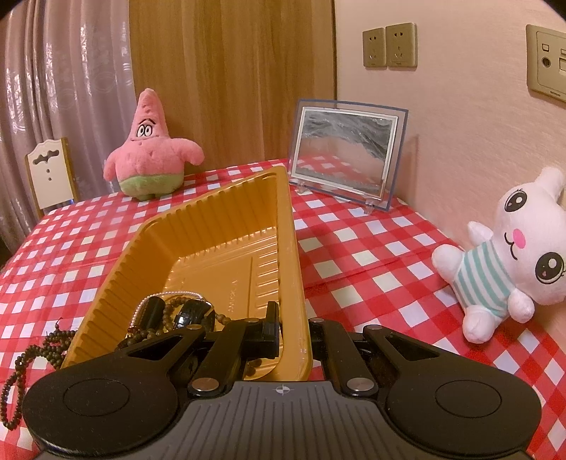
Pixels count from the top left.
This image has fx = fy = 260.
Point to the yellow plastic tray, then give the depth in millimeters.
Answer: (226,226), 279 mm
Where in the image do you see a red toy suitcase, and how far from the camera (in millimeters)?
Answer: I don't see any red toy suitcase in this image.
